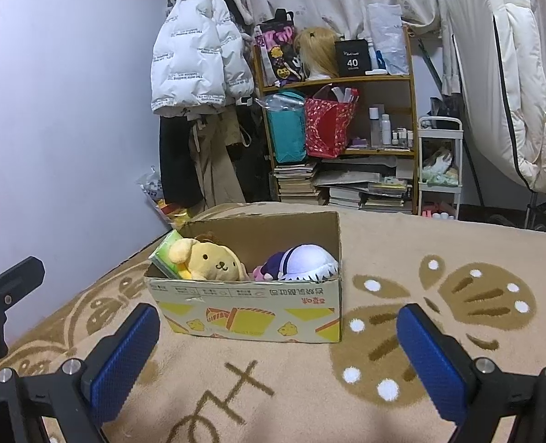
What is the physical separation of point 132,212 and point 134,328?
1.41m

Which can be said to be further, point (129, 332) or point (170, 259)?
point (170, 259)

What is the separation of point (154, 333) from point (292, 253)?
9.57 inches

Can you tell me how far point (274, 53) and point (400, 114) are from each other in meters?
0.66

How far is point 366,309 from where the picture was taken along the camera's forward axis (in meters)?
0.36

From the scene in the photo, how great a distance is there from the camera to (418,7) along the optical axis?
86.0 centimetres

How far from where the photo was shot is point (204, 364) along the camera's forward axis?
323 mm

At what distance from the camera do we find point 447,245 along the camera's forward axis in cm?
45.8

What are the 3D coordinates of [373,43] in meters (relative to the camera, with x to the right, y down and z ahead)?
(0.421, -0.759, 0.971)

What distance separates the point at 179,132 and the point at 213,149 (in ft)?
0.62

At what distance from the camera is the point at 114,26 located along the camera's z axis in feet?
3.34

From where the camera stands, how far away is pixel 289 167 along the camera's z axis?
1305 mm

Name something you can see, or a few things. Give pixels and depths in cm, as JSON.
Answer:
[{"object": "green tissue pack", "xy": [165, 257], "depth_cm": 34.2}, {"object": "yellow dog plush", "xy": [213, 264], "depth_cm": 33.9}, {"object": "purple-and-white plush", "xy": [306, 262], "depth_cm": 31.7}, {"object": "blanket", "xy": [485, 310], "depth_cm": 29.7}, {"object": "open cardboard box", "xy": [252, 316], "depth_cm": 31.7}]

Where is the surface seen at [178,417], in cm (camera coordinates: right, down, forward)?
(-10.8, 22.1, 25.0)

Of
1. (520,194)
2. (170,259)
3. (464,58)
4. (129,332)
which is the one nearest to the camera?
(129,332)

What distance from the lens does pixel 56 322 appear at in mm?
416

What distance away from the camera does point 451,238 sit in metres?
0.48
